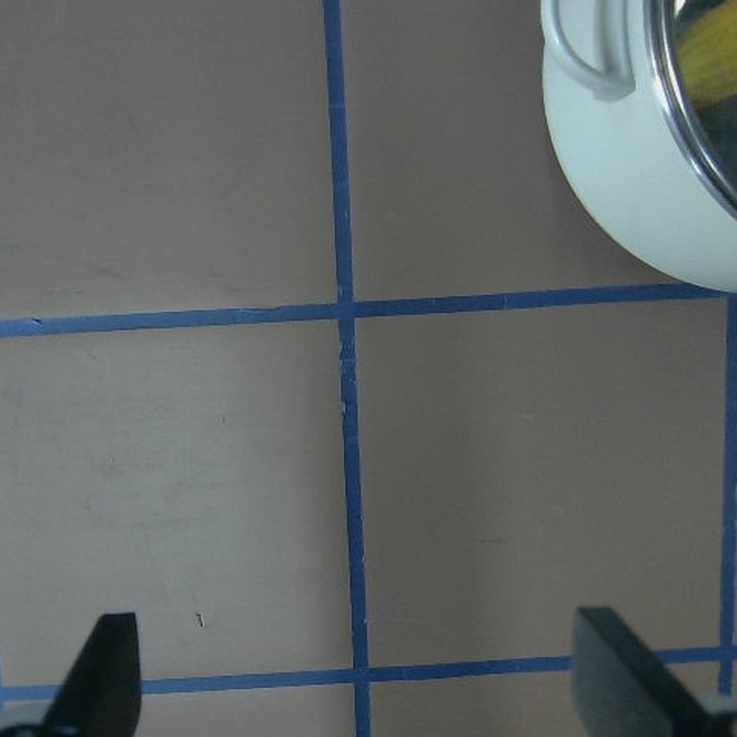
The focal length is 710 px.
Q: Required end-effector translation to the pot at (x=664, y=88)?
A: 5.4 inches right / 6.2 inches up / 5.7 inches forward
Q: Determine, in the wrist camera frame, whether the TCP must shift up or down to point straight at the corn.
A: Up
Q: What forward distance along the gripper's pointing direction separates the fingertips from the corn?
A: 7.6 inches
